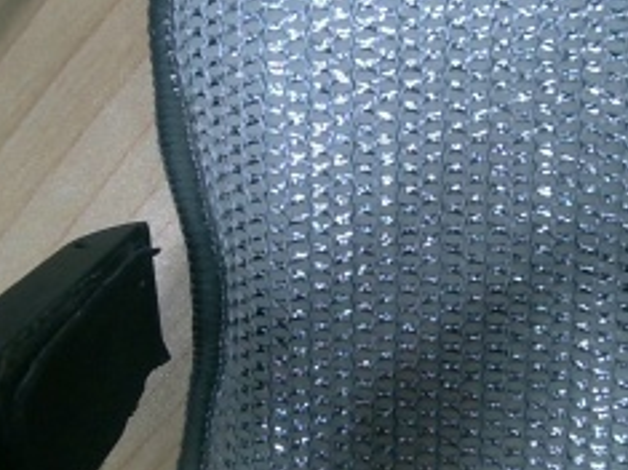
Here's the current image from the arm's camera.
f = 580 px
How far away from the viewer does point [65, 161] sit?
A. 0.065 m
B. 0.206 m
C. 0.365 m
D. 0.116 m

D

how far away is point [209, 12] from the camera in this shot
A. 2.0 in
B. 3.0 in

B

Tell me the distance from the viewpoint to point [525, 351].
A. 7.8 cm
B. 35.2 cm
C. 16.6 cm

A

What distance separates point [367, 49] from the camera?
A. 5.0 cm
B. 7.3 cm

B

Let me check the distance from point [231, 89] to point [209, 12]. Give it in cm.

1.0 cm.

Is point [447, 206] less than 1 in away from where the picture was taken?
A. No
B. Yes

A

